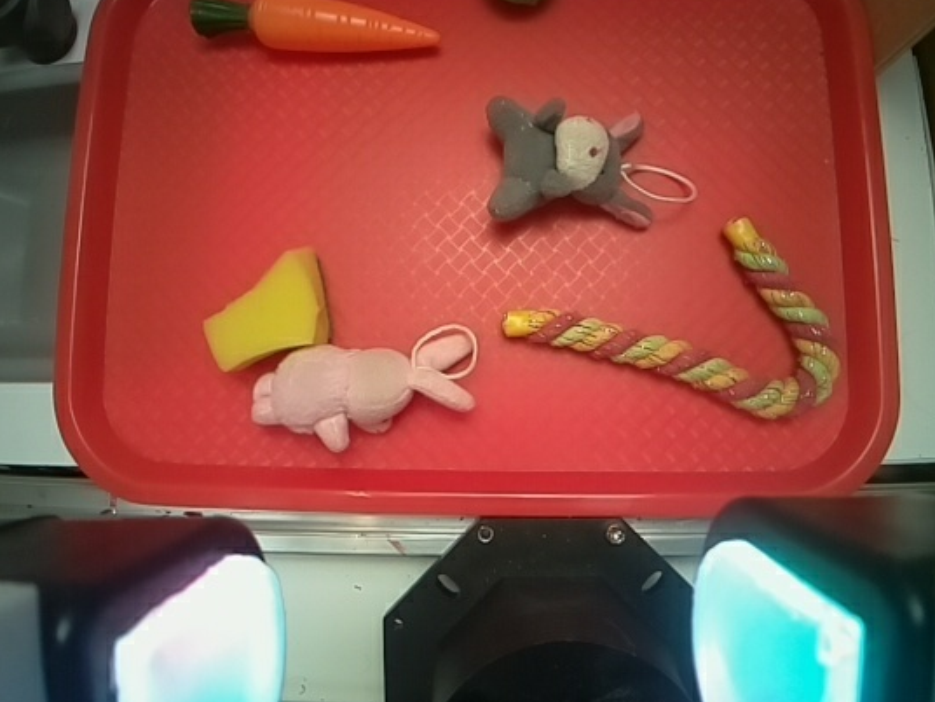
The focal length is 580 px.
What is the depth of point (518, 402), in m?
0.289
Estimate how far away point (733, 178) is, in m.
0.293
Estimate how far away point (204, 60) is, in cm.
31.1
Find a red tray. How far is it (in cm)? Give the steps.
Position in the image: (463, 458)
Opposite edges: (70, 212), (884, 219)
Size in the image = sqrt((884 - 70)^2 + (219 - 212)^2) = 814 px
Physical size ≈ 42.0 cm
Distance = focal length * physical size / size in the image = 580 * 42.0 / 814 = 29.9 cm
